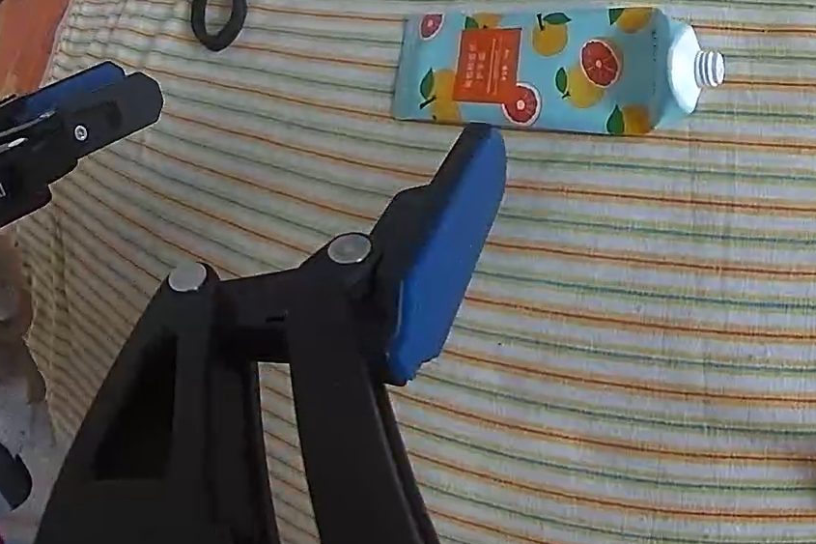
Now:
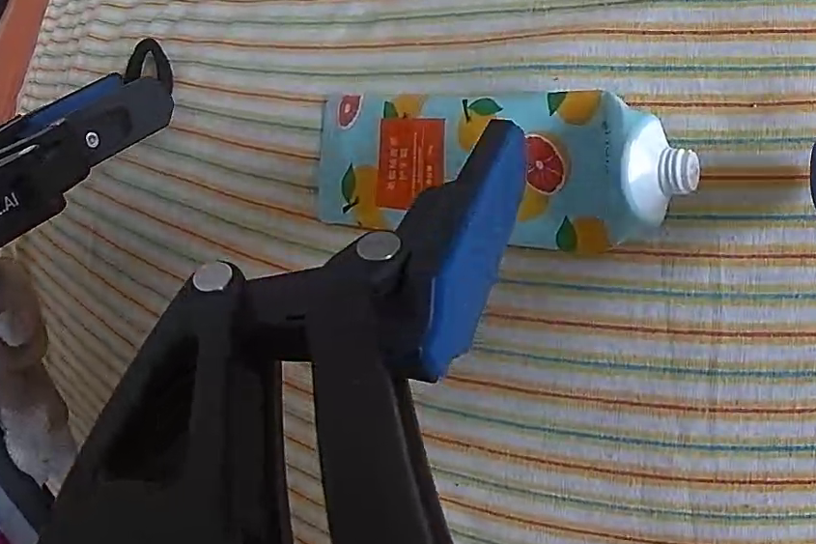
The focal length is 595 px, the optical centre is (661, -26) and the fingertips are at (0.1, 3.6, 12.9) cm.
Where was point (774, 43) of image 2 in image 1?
out of view
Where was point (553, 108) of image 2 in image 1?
[613, 20]
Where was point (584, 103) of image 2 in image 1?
[638, 16]
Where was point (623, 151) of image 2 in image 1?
[667, 50]
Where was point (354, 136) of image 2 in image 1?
[436, 46]
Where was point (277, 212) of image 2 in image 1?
[351, 113]
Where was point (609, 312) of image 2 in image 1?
[645, 185]
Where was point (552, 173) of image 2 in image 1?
[608, 70]
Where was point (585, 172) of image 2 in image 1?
[635, 69]
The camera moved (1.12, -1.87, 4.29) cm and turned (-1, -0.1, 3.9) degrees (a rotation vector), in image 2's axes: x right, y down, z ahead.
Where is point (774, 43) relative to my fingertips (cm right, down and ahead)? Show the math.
In image 1: out of view, so can't triangulate
Depth by eye ≈ 14.0 cm
Right of the camera = (x - centre x) * depth / focal length = (774 - 661) * 14.0 / 595 = 2.7 cm
Down from the camera = (y - centre y) * depth / focal length = (43 - (-26)) * 14.0 / 595 = 1.6 cm
From the fingertips = (right, down, depth) - fingertips = (2.7, 1.6, 14.0) - (0.1, 3.6, 12.9) = (2.6, -2.0, 1.1) cm
Would the fingertips close on that exact spot? no
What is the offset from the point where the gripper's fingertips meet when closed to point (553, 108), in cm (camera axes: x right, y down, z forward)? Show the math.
In image 1: (613, 20)
Lens distortion: small
Without the rotation = (613, 20) rotated by (1, 0.1, -3.9) degrees = (617, 13)
Disparity in y = 13 - 108 = -95 px
Pixels from centre = 13 - (-26) = 39 px
Depth = (focal length * move down - pixels from centre * move ahead) / disparity = (595 * (-1.87) - 39 * 4.29) / (-95) = (-1112.65 - 167.31) / (-95) = -1279.96 / (-95) = 13.5 cm
Right of the camera = (x - centre x) * depth / focal length = (553 - 661) * 13.5 / 595 = -2.5 cm
Down from the camera = (y - centre y) * depth / focal length = (108 - (-26)) * 13.5 / 595 = 3.0 cm
From the fingertips = (right, down, depth) - fingertips = (-2.5, 3.0, 13.5) - (0.1, 3.6, 12.9) = (-2.6, -0.6, 0.6) cm
Would the fingertips close on that exact spot? maybe
